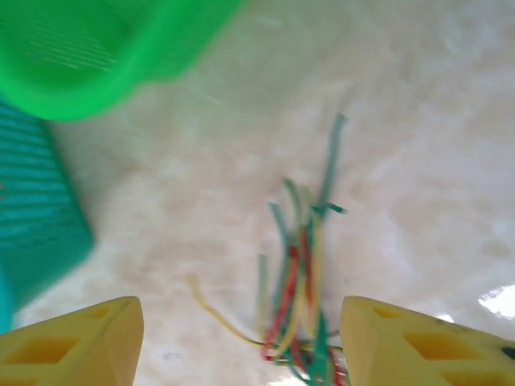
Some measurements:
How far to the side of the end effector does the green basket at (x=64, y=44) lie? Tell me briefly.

About 112 millimeters left, I think.

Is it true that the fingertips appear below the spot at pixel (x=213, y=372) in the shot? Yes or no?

No.

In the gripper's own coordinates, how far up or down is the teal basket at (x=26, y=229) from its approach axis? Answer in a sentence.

You'd move 49 millimeters down.

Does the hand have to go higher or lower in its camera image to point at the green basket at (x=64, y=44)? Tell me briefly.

Up in the wrist-cam view.

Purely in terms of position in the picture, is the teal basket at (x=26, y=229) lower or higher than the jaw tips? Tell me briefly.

In the picture, the teal basket at (x=26, y=229) appears higher than the jaw tips.

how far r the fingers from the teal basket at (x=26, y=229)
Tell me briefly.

188 millimeters, roughly.

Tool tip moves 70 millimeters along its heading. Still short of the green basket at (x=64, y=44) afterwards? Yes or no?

Yes.

